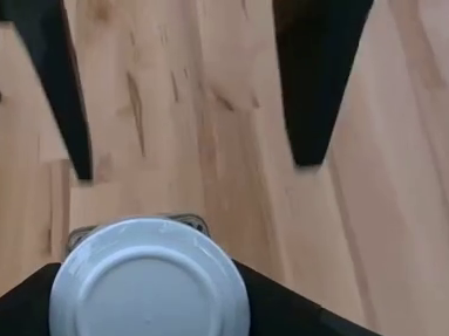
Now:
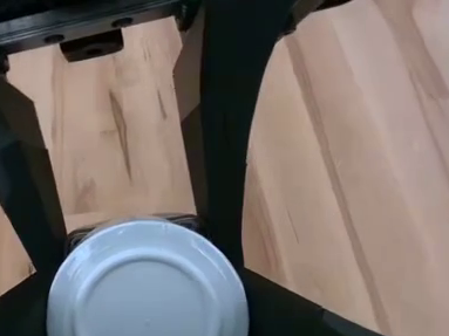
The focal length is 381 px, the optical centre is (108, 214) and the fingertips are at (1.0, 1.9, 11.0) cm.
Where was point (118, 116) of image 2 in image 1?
[135, 95]
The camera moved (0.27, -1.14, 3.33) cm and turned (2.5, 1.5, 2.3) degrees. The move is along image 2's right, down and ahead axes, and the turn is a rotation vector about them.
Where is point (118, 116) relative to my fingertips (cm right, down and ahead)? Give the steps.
Match in image 1: (135, 95)
Lens distortion: small
Without the rotation = (135, 95) rotated by (-2.5, -1.5, -2.3) degrees = (120, 112)
Disparity in y = 112 − 116 = -4 px, too small to triangulate
Depth ≈ 35.1 cm
Right of the camera = (x − centre x) × depth ÷ focal length = (118 − 108) × 35.1 ÷ 381 = 0.9 cm
Down from the camera = (y − centre y) × depth ÷ focal length = (116 − 214) × 35.1 ÷ 381 = -9.0 cm
Offset = (right, down, depth) − fingertips = (0.9, -9.0, 35.1) − (1.0, 1.9, 11.0) = (-0.1, -10.9, 24.1) cm
If I closed now, would that point be between the fingertips? no
